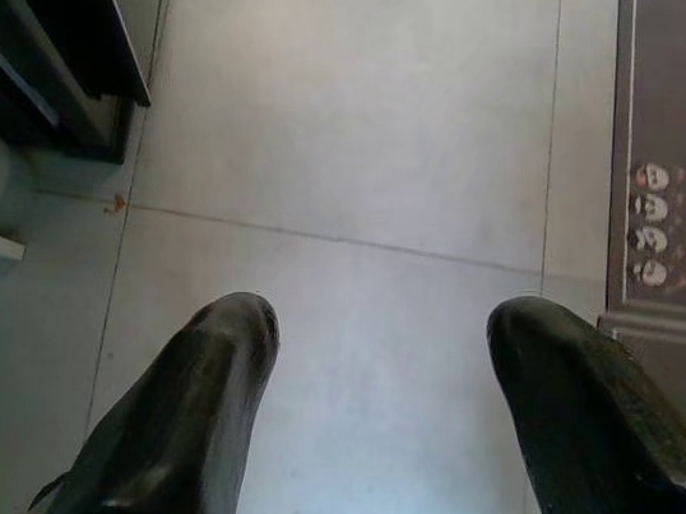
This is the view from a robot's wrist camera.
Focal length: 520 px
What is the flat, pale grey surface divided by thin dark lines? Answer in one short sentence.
It is a tiled floor.
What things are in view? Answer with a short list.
Gripper fingers, tiled floor, brown mat with small printed faces, dark furniture
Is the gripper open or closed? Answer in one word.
Open
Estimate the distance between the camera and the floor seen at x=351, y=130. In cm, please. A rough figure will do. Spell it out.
seventy-two centimetres
